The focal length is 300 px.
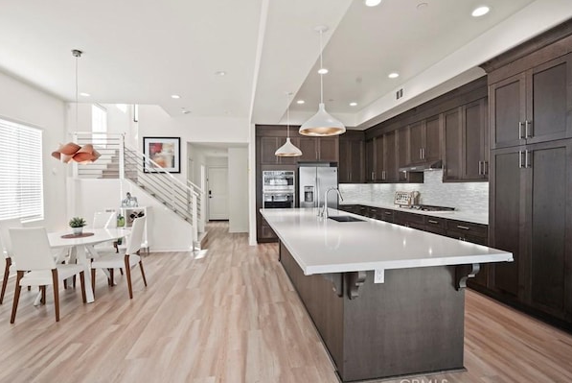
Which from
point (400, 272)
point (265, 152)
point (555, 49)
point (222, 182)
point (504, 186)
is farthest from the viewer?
point (222, 182)

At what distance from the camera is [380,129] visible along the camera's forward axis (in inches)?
245

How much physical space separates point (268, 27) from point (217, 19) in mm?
641

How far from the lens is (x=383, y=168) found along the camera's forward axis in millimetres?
6124

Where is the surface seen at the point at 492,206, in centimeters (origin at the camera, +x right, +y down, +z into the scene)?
(217, 16, 314)

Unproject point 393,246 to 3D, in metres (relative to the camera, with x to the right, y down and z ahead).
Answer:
(0.70, 0.36, 1.97)

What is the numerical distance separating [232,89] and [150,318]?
3.41 metres

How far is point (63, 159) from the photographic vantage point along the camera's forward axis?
3.27 metres

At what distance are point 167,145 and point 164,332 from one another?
16.4 ft

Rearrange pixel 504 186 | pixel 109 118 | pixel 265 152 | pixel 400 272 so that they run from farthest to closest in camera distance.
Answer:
1. pixel 109 118
2. pixel 265 152
3. pixel 504 186
4. pixel 400 272

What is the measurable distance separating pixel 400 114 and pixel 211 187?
23.9 feet

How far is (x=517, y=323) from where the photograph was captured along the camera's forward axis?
2697 mm

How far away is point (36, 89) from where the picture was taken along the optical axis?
15.2 feet

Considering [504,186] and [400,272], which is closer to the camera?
[400,272]

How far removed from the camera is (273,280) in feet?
13.1

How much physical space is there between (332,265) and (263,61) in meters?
2.37

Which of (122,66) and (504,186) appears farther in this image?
(122,66)

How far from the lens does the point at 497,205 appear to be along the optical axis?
10.1 ft

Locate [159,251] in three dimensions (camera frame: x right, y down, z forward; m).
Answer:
(-2.48, 1.16, 5.86)

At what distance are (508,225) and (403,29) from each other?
220 centimetres

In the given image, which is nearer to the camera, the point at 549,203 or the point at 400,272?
the point at 400,272

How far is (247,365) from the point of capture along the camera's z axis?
2.11 m

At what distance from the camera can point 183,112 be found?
6320 mm
